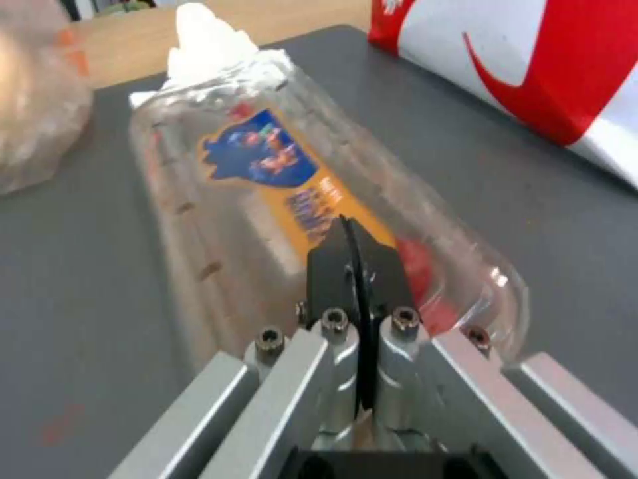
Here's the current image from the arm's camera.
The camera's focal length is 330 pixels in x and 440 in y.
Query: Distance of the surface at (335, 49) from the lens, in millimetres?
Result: 368
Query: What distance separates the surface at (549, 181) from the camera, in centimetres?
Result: 20.6
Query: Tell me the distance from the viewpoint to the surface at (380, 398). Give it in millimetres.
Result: 100
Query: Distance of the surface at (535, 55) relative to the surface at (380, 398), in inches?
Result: 7.8
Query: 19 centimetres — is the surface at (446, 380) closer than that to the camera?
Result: yes
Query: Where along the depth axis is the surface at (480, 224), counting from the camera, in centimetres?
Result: 18.6
